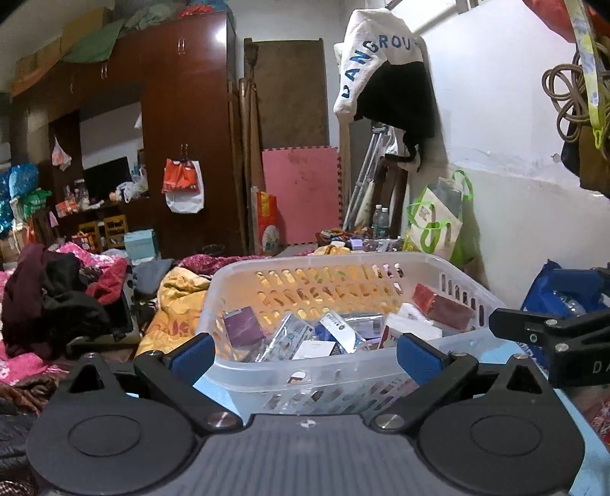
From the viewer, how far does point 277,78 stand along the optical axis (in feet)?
7.470

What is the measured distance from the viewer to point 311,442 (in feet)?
0.176

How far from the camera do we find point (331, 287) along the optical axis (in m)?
0.359

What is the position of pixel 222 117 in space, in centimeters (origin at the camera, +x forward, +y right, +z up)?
(194.8, -65.4, 121.6)

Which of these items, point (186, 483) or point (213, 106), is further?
point (213, 106)

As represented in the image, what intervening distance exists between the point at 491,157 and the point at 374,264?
0.808 metres

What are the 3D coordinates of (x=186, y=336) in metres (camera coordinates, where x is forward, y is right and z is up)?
(0.835, -0.379, -0.206)

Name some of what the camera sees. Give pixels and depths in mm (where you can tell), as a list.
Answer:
- basket [343, 376]: 181 mm
- bench [496, 349]

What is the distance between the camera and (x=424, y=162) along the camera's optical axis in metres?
1.255

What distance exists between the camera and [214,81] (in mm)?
1807

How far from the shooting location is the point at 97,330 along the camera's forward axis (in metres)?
0.684

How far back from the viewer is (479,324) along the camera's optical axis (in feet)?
0.852

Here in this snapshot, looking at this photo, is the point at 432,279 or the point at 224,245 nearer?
the point at 432,279

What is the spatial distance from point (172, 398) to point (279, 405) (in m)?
0.159

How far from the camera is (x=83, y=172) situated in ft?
7.107

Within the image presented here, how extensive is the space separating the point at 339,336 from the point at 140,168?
2.731 m

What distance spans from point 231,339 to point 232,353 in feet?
0.044

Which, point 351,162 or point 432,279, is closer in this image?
point 432,279
